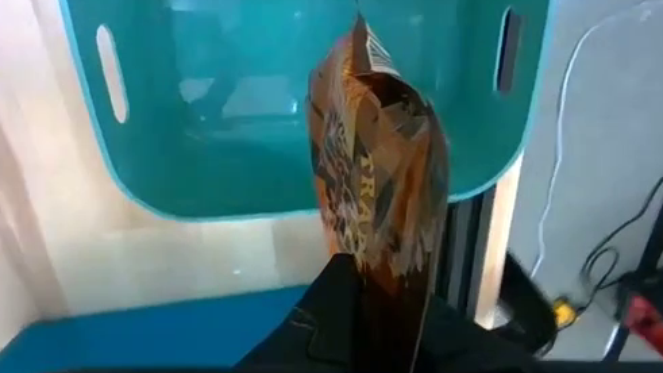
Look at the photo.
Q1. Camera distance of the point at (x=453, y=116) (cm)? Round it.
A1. Close to 20 centimetres.

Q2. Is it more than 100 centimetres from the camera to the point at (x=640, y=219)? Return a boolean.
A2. True

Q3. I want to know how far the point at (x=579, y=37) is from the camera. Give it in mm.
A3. It's roughly 1116 millimetres from the lens.

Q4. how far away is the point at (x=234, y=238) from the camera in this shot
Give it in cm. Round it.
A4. 24 centimetres from the camera.

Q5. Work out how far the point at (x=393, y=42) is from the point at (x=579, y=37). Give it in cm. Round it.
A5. It comes to 113 centimetres.

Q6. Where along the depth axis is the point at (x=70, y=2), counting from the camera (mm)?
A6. 127 millimetres or so.

